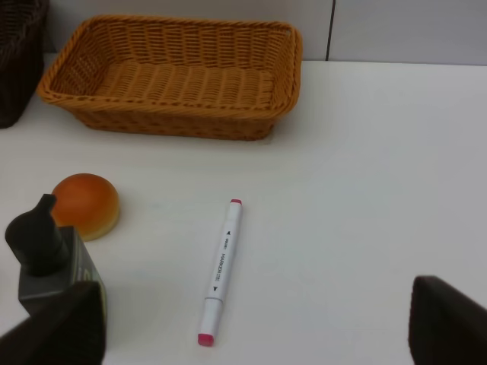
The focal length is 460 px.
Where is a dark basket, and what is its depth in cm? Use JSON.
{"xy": [19, 57], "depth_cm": 54.8}
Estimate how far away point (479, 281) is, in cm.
42.2
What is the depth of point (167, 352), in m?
0.39
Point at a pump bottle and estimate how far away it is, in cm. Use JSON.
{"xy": [45, 262], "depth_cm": 31.3}
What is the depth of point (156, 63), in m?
0.67
